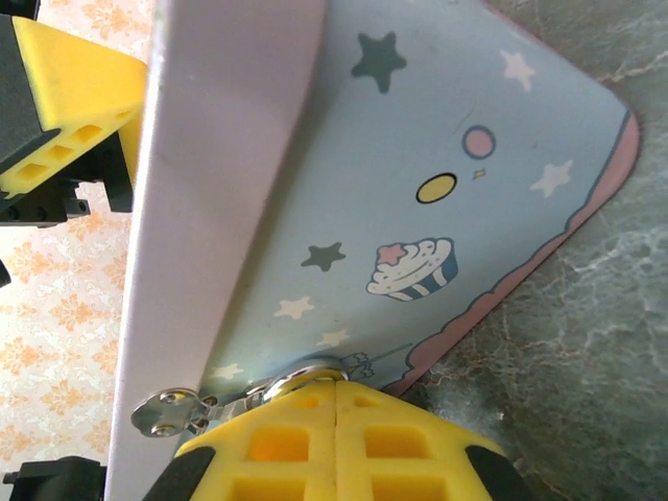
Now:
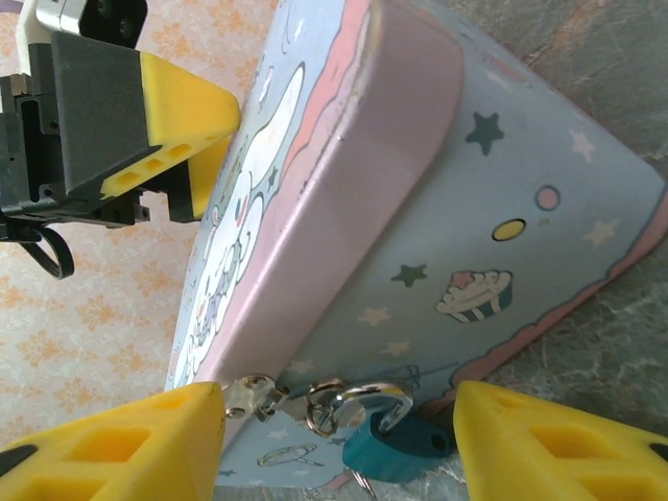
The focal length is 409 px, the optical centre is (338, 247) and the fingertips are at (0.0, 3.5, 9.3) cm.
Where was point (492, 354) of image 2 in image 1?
[448, 329]
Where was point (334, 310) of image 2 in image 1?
[243, 311]
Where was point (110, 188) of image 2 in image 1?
[13, 184]
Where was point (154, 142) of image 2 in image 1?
[49, 126]
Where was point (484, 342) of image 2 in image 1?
[437, 319]
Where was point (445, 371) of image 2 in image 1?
[398, 353]
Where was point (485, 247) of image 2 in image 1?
[411, 213]
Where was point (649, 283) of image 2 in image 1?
[614, 233]
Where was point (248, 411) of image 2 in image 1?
[179, 426]
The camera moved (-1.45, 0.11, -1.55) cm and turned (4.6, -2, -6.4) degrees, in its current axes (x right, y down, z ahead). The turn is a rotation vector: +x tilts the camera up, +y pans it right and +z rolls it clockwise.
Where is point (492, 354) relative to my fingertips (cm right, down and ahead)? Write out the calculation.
In image 1: (448, 329)
Lens distortion: small
Without the rotation = (448, 329) rotated by (-4.6, 2, 6.4) degrees = (454, 378)
Parallax in x = 454 - 492 = -38 px
Pixels from centre = 454 - 338 = 116 px
Depth = (focal length * move right - pixels from centre * move ahead) / parallax = (409 * (-1.45) - 116 * (-1.55)) / (-38) = (-593.05 - (-179.8)) / (-38) = -413.25 / (-38) = 10.9 cm
Right of the camera = (x - centre x) * depth / focal length = (492 - 338) * 10.9 / 409 = 4.1 cm
Down from the camera = (y - centre y) * depth / focal length = (354 - 247) * 10.9 / 409 = 2.9 cm
From the fingertips = (right, down, depth) - fingertips = (4.1, 2.9, 10.9) - (0.0, 3.5, 9.3) = (4.1, -0.6, 1.6) cm
Between the fingers? no
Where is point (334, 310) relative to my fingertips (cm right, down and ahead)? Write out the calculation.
In image 1: (243, 311)
Lens distortion: small
Without the rotation = (243, 311) rotated by (-4.6, 2, 6.4) degrees = (248, 334)
Parallax in x = 248 - 334 = -86 px
Pixels from centre = 248 - 338 = -90 px
Depth = (focal length * move right - pixels from centre * move ahead) / parallax = (409 * (-1.45) - (-90) * (-1.55)) / (-86) = (-593.05 - 139.5) / (-86) = -732.55 / (-86) = 8.5 cm
Right of the camera = (x - centre x) * depth / focal length = (334 - 338) * 8.5 / 409 = -0.1 cm
Down from the camera = (y - centre y) * depth / focal length = (310 - 247) * 8.5 / 409 = 1.3 cm
From the fingertips = (right, down, depth) - fingertips = (-0.1, 1.3, 8.5) - (0.0, 3.5, 9.3) = (-0.1, -2.2, -0.8) cm
Between the fingers? no
